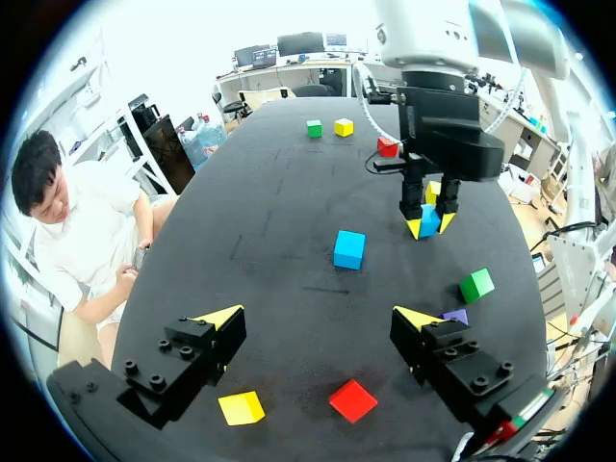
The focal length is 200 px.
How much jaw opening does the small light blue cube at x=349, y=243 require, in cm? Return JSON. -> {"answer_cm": 2.9}
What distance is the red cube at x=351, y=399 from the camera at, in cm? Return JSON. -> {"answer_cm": 12.7}
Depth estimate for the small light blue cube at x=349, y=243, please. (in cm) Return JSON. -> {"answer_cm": 21.8}
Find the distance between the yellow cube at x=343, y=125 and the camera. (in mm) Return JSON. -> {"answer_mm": 388}
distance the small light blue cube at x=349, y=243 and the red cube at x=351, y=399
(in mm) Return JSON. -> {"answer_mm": 159}
